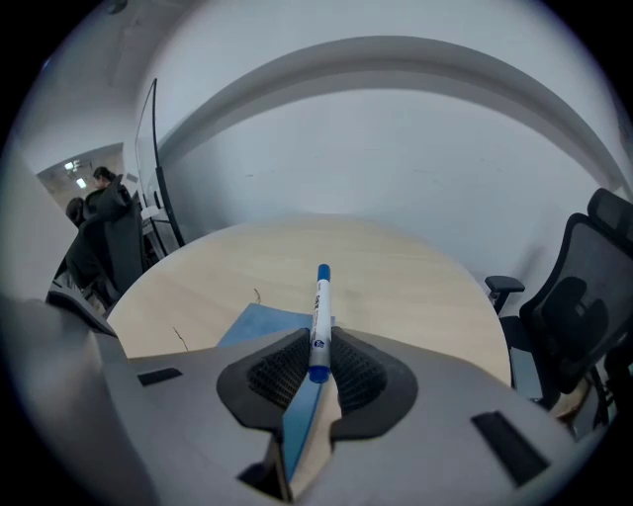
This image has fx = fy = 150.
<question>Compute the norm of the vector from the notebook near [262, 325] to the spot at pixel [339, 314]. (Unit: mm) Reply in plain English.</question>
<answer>It's about 118 millimeters.</answer>
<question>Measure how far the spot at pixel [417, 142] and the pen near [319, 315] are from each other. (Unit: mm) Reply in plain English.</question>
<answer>Just about 756 millimeters.</answer>
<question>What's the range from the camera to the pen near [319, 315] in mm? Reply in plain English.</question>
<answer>About 131 millimeters.</answer>
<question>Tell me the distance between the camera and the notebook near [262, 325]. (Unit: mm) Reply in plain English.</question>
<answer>About 201 millimeters from the camera.</answer>
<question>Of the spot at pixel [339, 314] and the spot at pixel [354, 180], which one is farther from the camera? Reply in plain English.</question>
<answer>The spot at pixel [354, 180] is the farther one.</answer>
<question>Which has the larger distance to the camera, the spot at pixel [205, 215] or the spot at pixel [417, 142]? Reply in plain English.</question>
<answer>The farther one is the spot at pixel [205, 215].</answer>
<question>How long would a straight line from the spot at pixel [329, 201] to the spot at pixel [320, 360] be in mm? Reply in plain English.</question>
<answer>roughly 741 millimeters</answer>
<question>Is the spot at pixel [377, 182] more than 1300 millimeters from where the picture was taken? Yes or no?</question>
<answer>no</answer>
